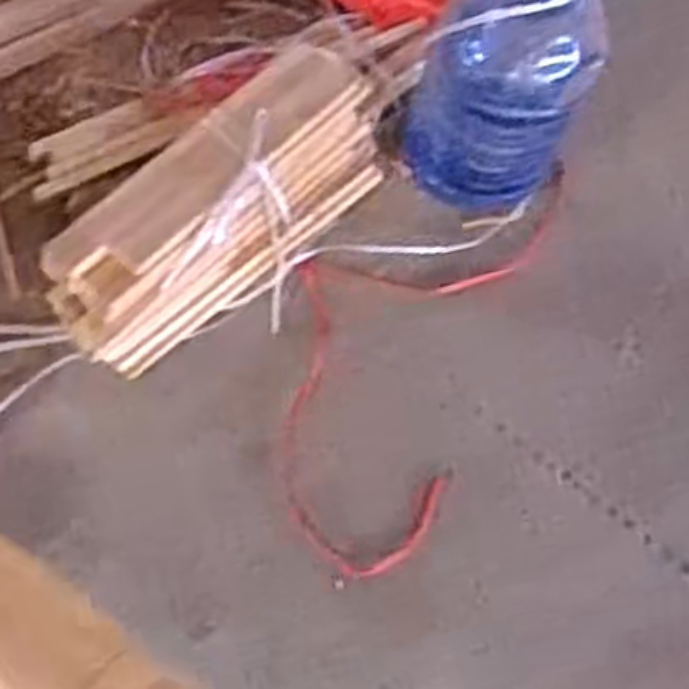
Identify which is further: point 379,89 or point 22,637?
point 379,89

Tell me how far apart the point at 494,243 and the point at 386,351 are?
0.206m

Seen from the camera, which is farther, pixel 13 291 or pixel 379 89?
pixel 379 89

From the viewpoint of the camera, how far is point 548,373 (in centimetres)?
136.7

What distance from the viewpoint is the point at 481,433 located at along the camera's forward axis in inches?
53.40

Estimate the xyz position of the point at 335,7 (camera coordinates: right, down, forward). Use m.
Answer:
(-0.013, -0.462, 1.557)

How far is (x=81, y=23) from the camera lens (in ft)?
4.945

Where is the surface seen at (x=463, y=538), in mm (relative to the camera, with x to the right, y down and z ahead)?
(133, 218, 1272)

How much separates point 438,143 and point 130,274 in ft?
1.395

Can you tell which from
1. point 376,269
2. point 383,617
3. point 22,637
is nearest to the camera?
point 22,637

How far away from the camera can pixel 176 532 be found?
127.5 centimetres

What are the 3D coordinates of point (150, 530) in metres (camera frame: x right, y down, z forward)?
(-0.221, 0.212, 1.271)

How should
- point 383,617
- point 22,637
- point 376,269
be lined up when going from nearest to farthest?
point 22,637 < point 383,617 < point 376,269

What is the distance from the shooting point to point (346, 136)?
1362 mm

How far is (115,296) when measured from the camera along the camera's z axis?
121.1cm

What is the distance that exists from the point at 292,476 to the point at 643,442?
1.351ft

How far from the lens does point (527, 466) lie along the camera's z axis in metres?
1.351

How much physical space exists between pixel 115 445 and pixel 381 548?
33.0 centimetres

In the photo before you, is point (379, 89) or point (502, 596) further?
point (379, 89)

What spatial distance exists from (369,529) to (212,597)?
19.6 centimetres

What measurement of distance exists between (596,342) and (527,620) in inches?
13.38

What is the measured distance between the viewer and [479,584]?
126.1 cm

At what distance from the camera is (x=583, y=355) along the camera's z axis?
1370 mm
